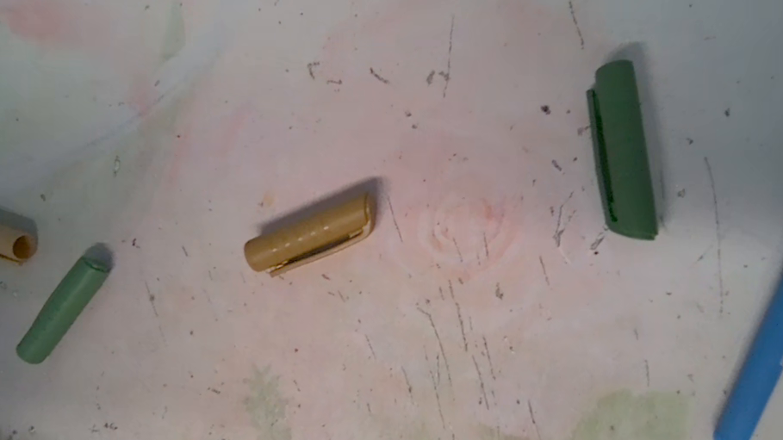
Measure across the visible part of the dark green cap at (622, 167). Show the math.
Physical size ≈ 5.7 cm
Edge pixels: (608, 62), (633, 238)
Size in the image = √((633 − 608)² + (238 − 62)²) = 178 px
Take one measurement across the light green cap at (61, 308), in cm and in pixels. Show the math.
Physical size ≈ 6.3 cm
Edge pixels: (23, 359), (108, 247)
Size in the image = √((108 − 23)² + (359 − 247)²) = 141 px
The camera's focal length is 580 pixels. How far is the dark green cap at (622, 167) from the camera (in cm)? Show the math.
Distance = focal length × physical size / size in the image = 580 × 5.7 / 178 = 18.6 cm
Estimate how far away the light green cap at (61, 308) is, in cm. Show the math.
Distance = focal length × physical size / size in the image = 580 × 6.3 / 141 = 25.9 cm
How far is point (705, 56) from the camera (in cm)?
20.1
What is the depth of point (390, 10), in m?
0.237
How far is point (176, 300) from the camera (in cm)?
26.4
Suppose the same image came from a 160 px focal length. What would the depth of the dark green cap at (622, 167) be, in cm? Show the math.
Distance = focal length × physical size / size in the image = 160 × 5.7 / 178 = 5.1 cm
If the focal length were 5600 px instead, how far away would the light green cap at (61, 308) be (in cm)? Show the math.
Distance = focal length × physical size / size in the image = 5600 × 6.3 / 141 = 250.2 cm
